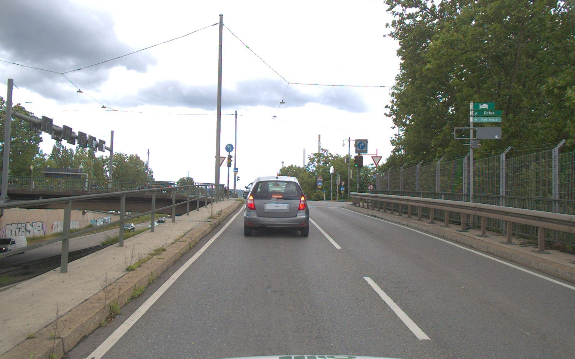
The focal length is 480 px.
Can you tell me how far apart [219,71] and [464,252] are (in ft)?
80.3

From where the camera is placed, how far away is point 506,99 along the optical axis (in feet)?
57.1

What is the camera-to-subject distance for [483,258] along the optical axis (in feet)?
31.4

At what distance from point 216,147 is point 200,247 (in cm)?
2155

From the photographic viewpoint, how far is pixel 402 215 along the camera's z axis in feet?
65.9

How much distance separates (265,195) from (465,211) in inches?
221

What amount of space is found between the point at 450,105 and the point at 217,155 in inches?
582

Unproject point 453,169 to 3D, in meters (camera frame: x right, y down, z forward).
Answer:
(6.54, -0.26, 19.60)

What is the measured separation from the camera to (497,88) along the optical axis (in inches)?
831

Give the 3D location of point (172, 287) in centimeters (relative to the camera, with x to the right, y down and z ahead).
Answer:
(-164, 145, 662)

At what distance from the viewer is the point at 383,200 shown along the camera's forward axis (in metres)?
22.9

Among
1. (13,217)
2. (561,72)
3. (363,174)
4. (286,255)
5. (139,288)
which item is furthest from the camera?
(363,174)

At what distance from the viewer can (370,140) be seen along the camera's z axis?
1402 inches

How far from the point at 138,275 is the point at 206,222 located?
7.85 m

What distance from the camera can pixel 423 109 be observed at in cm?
2213

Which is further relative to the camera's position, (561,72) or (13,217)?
(13,217)

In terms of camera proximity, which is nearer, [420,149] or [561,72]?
[561,72]

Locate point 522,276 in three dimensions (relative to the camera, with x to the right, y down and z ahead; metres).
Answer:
(3.72, 1.55, 7.81)

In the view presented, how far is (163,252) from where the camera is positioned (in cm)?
842

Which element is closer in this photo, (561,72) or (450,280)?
(450,280)

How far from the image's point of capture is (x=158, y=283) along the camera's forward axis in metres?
6.86

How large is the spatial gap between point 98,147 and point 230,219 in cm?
4266

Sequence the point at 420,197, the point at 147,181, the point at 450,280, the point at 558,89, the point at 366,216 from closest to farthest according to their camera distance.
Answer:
the point at 450,280
the point at 558,89
the point at 420,197
the point at 366,216
the point at 147,181
